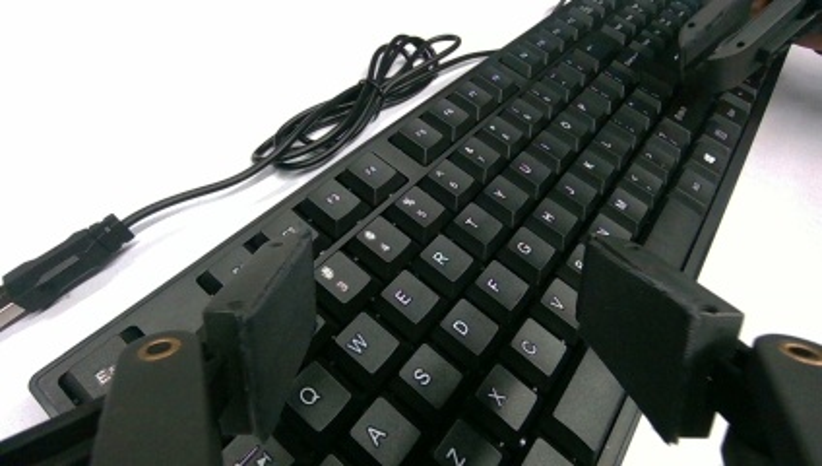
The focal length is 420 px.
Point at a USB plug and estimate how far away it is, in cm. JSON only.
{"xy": [37, 282], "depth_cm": 12.1}
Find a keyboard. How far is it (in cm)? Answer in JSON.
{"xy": [561, 150], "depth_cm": 17.3}
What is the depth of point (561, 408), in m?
0.113
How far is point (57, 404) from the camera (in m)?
0.098
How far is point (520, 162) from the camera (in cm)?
16.5
